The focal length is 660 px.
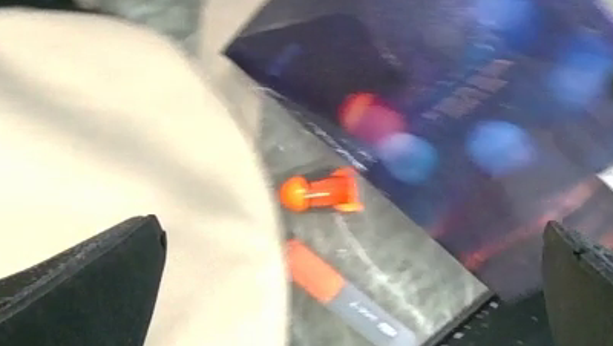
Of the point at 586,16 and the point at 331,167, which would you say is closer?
the point at 586,16

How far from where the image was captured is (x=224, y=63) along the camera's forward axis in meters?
0.447

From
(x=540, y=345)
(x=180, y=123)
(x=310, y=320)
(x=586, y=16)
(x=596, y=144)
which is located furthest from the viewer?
(x=540, y=345)

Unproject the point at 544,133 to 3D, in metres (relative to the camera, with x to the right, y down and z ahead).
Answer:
(0.114, -0.019, 0.306)

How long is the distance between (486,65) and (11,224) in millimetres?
223

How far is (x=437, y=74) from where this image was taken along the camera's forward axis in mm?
307

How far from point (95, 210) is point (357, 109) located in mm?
132

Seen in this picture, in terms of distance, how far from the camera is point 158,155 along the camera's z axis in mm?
319

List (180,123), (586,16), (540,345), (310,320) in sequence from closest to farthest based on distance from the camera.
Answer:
1. (586,16)
2. (180,123)
3. (310,320)
4. (540,345)

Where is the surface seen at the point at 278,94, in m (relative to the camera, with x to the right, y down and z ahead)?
(-0.014, -0.042, 0.351)

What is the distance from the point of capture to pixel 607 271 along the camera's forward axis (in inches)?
4.11

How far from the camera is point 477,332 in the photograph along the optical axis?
489 millimetres

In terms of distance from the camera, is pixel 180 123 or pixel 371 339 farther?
pixel 371 339

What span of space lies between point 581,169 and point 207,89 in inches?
7.46

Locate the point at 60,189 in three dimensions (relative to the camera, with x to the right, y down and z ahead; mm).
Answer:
(-108, 7, 305)

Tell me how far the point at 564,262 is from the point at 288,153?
33.4 cm

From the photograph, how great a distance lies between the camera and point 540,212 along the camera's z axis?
33.7 cm

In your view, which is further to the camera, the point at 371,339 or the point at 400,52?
the point at 371,339

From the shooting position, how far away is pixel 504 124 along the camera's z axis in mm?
310

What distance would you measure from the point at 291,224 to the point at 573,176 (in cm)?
19.5

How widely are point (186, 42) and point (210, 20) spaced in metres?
0.024

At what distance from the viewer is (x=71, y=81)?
1.072 feet

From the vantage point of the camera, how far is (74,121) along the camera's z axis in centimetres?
31.7
